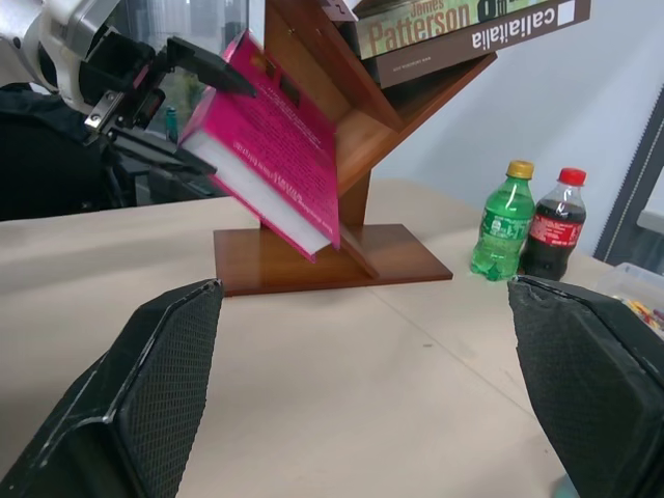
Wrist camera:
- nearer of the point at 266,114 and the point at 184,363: the point at 184,363
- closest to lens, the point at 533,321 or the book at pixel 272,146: the point at 533,321
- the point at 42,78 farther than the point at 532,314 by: 24 cm
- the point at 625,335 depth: 7 cm
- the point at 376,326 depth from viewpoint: 44 cm
